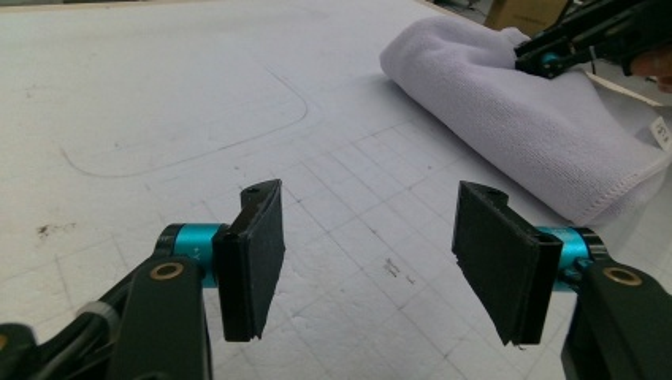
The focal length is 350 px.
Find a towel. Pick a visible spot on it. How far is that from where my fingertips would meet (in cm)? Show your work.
Where the fingertips would meet: pixel (365, 212), depth ≈ 11.4 cm
Towel: pixel (514, 103), depth ≈ 21.3 cm
Ahead = object depth − fingertip depth = 21.3 − 11.4 = 9.9 cm
Right of the fingertips ≈ 10.1 cm
Down from the fingertips ≈ -6.1 cm
Straight-line distance = √(ahead² + right² + down²) = √(9.9² + 10.1² + (-6.1)²) = 15.4 cm
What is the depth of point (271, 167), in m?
0.192
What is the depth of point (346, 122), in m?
0.237
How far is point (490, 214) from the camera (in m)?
0.085
